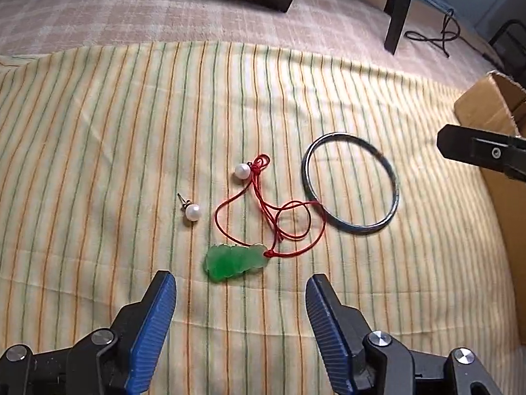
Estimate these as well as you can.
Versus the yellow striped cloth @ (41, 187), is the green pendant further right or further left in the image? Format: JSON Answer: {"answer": "right"}
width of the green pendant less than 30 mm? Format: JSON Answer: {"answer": true}
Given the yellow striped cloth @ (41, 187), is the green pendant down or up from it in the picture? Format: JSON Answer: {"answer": "down"}
